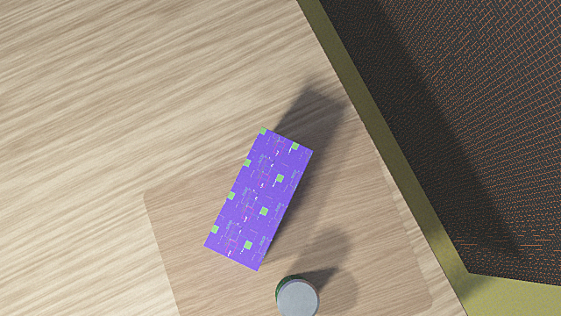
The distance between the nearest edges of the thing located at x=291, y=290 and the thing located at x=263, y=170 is 4.5 cm.
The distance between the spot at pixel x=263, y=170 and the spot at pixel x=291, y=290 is 18.9 cm.
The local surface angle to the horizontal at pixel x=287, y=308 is 0 deg.
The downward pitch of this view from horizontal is 81 deg.
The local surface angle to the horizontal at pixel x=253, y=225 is 0 deg.
